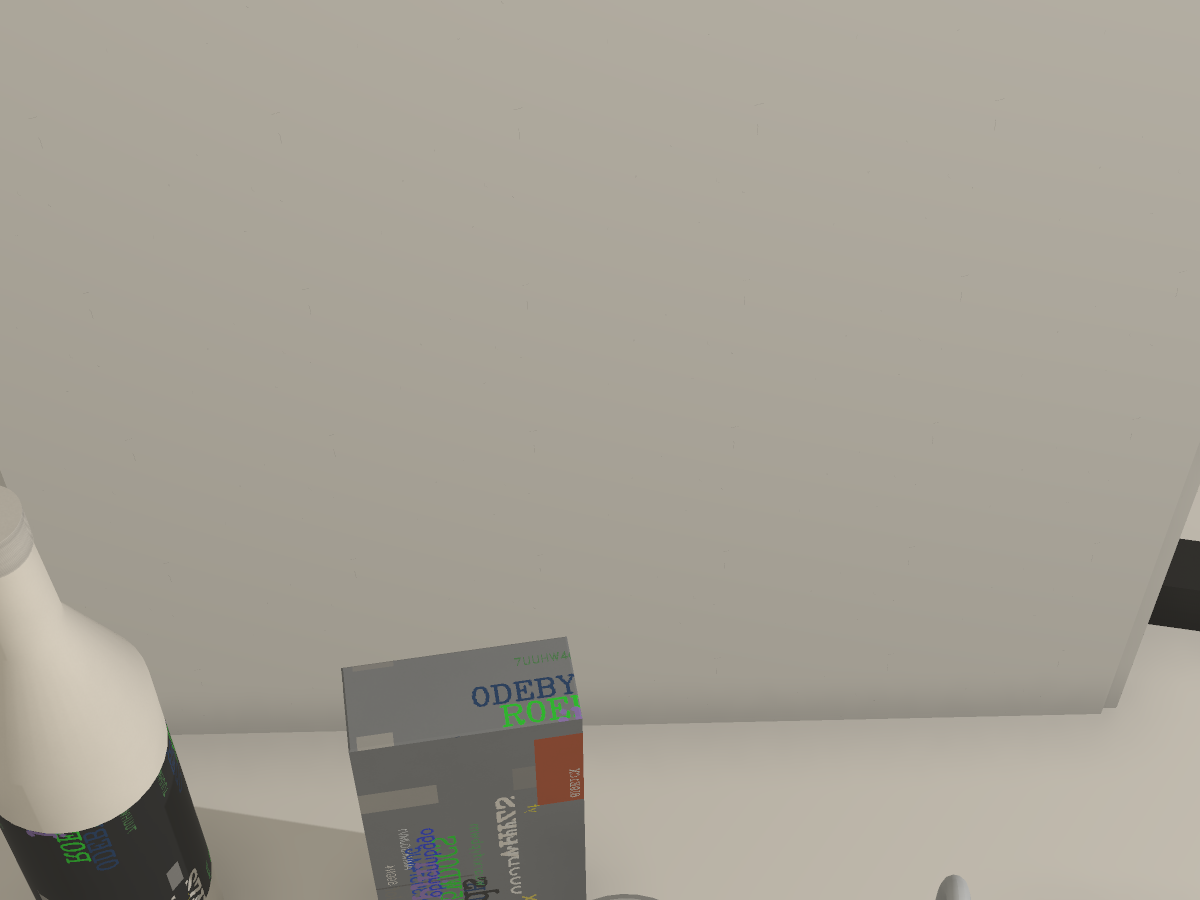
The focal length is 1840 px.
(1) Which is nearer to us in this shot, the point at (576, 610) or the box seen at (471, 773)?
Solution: box seen at (471, 773)
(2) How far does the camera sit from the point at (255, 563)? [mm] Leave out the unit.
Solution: 827
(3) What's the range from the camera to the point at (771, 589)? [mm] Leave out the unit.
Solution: 851
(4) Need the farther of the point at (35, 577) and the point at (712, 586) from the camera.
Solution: point at (712, 586)
